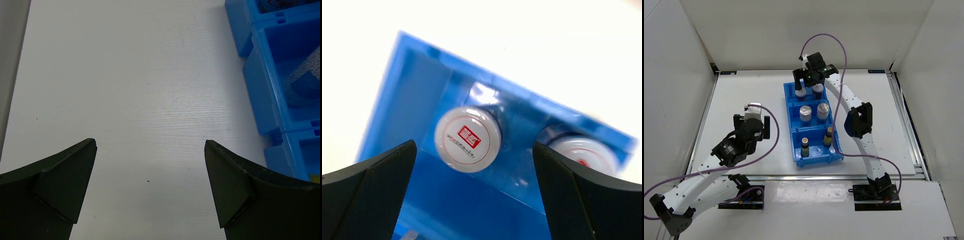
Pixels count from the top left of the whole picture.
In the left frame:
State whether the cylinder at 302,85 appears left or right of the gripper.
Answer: right
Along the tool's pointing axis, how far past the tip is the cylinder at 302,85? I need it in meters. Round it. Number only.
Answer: 0.14
